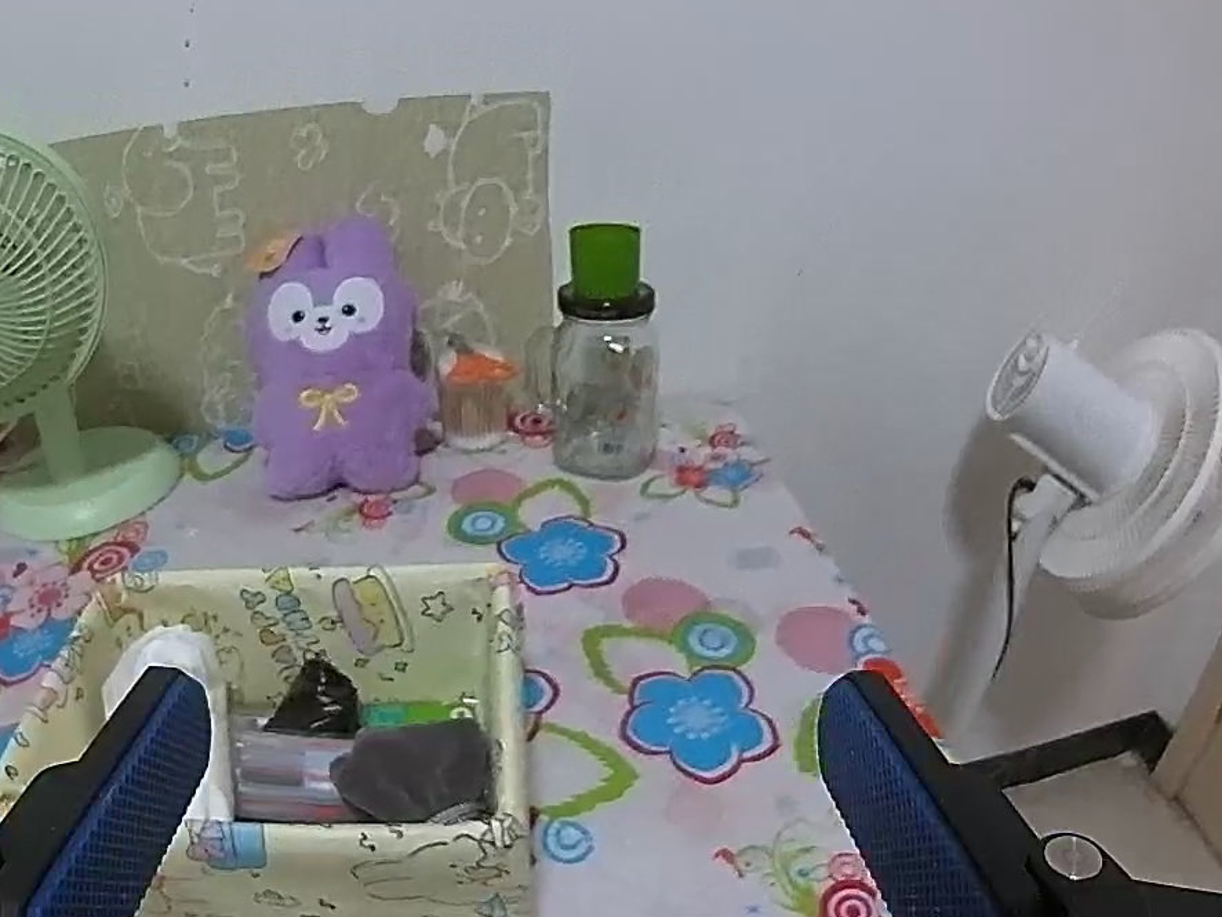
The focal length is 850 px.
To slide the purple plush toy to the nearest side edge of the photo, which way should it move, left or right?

left

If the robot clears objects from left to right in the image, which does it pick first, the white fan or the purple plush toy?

the purple plush toy

